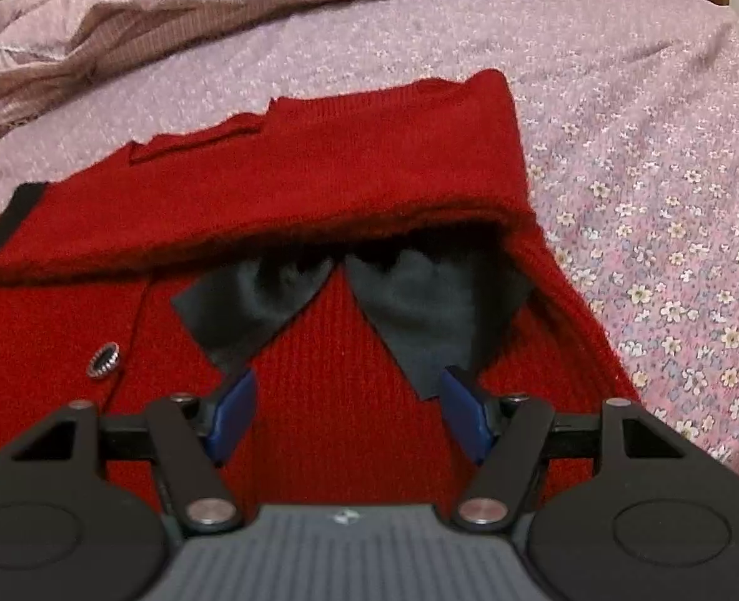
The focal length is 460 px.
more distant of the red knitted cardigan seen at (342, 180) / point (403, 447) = red knitted cardigan seen at (342, 180)
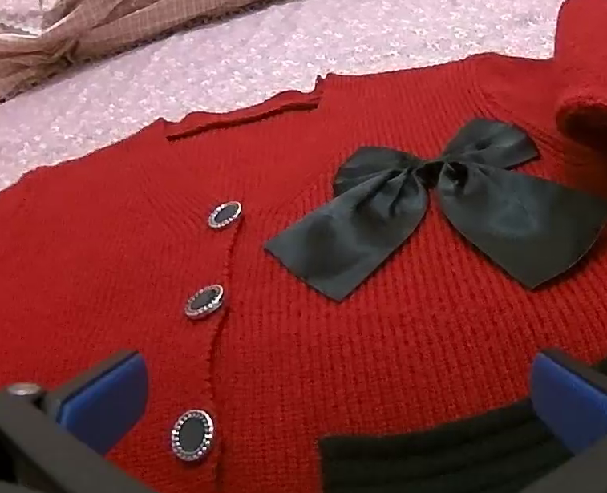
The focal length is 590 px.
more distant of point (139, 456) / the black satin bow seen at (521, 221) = black satin bow seen at (521, 221)
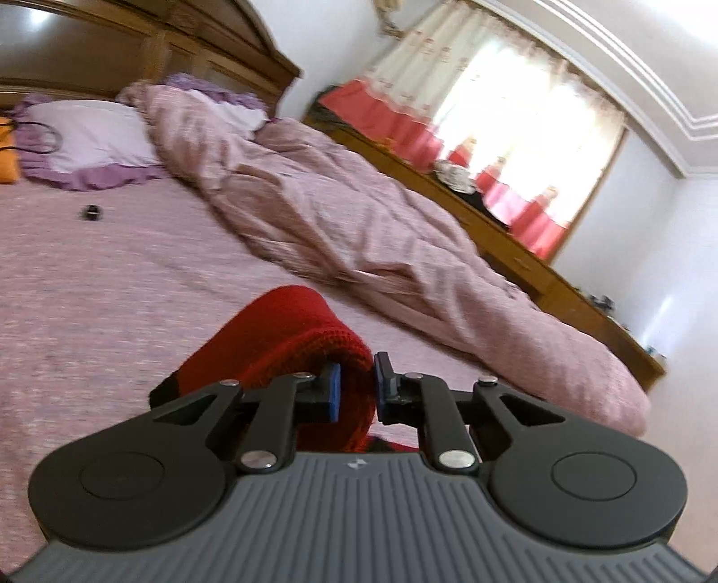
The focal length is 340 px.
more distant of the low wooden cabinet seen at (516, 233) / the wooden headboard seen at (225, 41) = low wooden cabinet
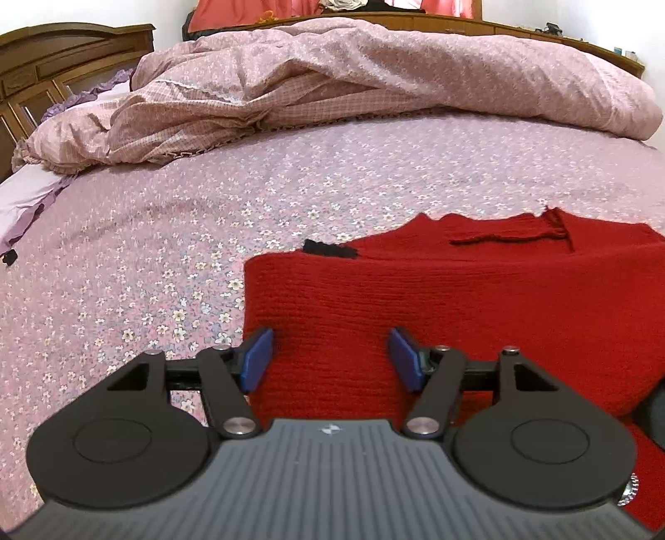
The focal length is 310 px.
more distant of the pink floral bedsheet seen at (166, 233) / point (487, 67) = point (487, 67)
